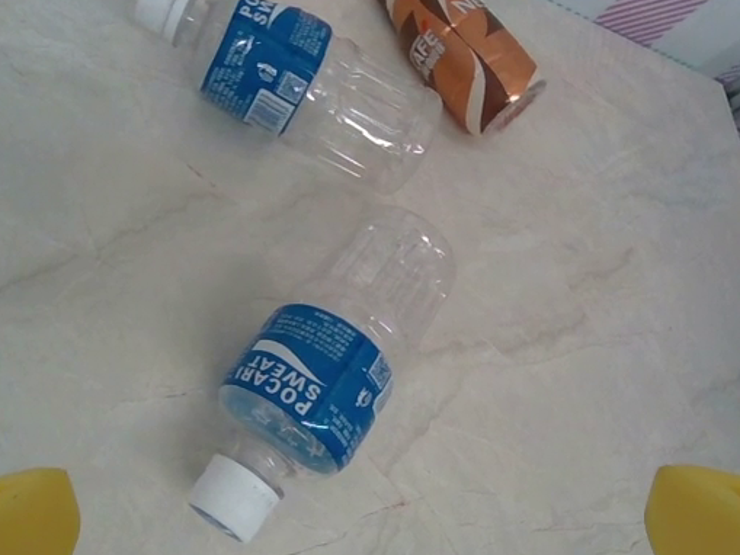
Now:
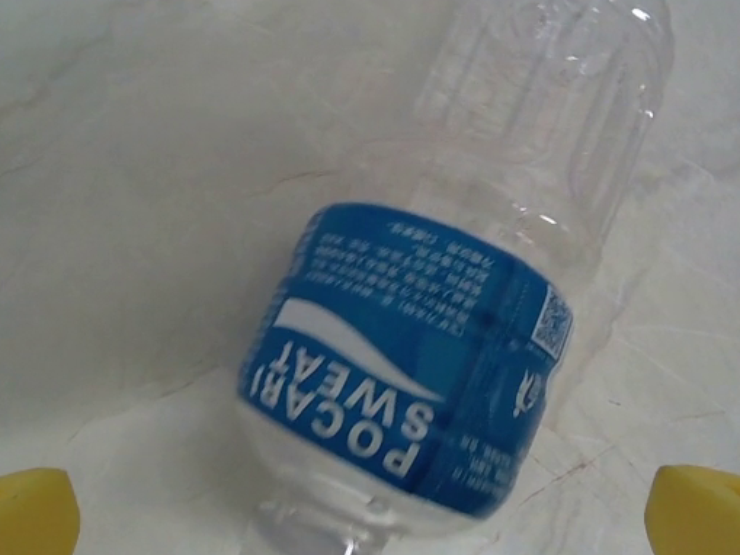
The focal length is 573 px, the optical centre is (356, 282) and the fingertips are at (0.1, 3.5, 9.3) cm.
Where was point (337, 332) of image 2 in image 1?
[283, 352]
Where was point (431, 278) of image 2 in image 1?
[328, 335]
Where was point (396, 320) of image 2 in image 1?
[310, 350]
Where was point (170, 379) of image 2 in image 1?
[174, 389]
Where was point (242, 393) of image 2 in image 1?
[228, 380]
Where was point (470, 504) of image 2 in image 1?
[330, 440]
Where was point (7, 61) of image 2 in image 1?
[133, 209]
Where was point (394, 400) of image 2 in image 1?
[304, 381]
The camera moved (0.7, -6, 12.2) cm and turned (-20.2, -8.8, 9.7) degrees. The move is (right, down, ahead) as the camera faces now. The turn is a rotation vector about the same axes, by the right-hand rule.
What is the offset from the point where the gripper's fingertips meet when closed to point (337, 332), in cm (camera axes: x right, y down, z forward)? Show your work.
Same point in image 1: (283, 352)
Lens distortion: small
Without the rotation = (283, 352) rotated by (20.2, 8.8, -9.7) degrees = (367, 152)
Disparity in y = 152 - 332 = -180 px
Pixels from centre = 152 - 282 = -130 px
Depth = (focal length · move down - pixels from centre · move ahead) / disparity = (573 · (-6) - (-130) · 12.2) / (-180) = (-3438 - (-1586)) / (-180) = -1852 / (-180) = 10.3 cm
Right of the camera = (x - centre x) · depth / focal length = (337 - 356) · 10.3 / 573 = -0.3 cm
Down from the camera = (y - centre y) · depth / focal length = (332 - 282) · 10.3 / 573 = 0.9 cm
Offset = (right, down, depth) - fingertips = (-0.3, 0.9, 10.3) - (0.1, 3.5, 9.3) = (-0.4, -2.6, 1.0) cm
If I closed now, would that point be between the fingertips? no
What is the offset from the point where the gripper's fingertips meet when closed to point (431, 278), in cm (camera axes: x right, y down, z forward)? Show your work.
Same point in image 1: (328, 335)
Lens distortion: small
Without the rotation = (328, 335) rotated by (20.2, 8.8, -9.7) degrees = (409, 126)
Disparity in y = 126 - 278 = -152 px
Pixels from centre = 126 - 282 = -156 px
Depth = (focal length · move down - pixels from centre · move ahead) / disparity = (573 · (-6) - (-156) · 12.2) / (-152) = (-3438 - (-1903.2)) / (-152) = -1534.8 / (-152) = 10.1 cm
Right of the camera = (x - centre x) · depth / focal length = (431 - 356) · 10.1 / 573 = 1.3 cm
Down from the camera = (y - centre y) · depth / focal length = (278 - 282) · 10.1 / 573 = -0.1 cm
Offset = (right, down, depth) - fingertips = (1.3, -0.1, 10.1) - (0.1, 3.5, 9.3) = (1.2, -3.6, 0.8) cm
If I closed now, would that point be between the fingertips? no
